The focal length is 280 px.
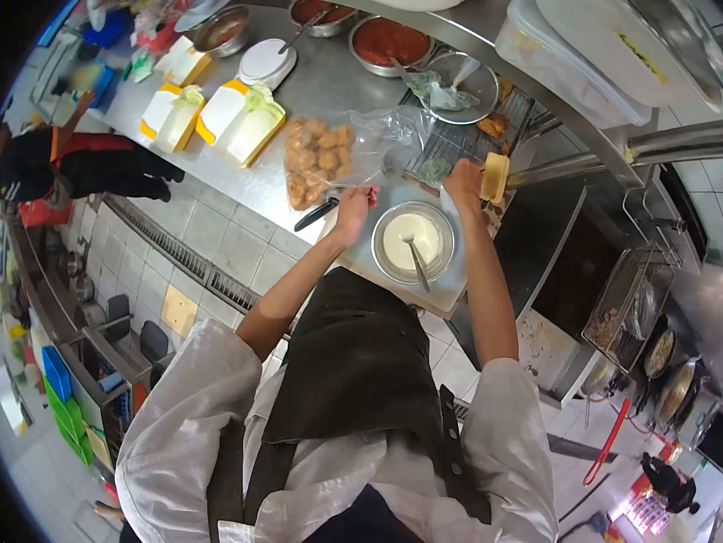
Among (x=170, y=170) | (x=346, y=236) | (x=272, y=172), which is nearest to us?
(x=346, y=236)

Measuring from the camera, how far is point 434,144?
0.600 metres

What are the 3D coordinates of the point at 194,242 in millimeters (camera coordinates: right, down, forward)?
(-1121, -201, 1615)

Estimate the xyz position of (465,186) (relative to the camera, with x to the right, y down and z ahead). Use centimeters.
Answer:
(19.3, -16.3, 48.3)

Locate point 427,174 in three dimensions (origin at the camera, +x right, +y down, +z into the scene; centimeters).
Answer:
(13.4, -20.6, 54.9)

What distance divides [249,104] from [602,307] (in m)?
1.100

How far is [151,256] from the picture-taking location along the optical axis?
1.584m

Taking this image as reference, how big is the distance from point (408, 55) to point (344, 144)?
0.267m

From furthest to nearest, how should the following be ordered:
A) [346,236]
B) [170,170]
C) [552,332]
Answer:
1. [170,170]
2. [552,332]
3. [346,236]

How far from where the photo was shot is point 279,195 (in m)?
0.632

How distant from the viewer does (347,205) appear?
0.484 m

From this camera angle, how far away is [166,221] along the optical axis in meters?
1.592

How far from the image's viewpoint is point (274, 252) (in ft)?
5.028

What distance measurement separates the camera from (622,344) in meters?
0.775

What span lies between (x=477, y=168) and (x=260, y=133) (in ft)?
1.698

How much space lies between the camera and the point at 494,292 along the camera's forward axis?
15.93 inches

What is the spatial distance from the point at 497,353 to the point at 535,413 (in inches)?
4.58

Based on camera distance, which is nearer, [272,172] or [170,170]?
[272,172]

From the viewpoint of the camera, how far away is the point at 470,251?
0.443m

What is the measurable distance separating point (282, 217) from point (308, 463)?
570 millimetres

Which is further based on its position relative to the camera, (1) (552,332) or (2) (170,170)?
(2) (170,170)

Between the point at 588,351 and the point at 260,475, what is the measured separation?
103.0 cm
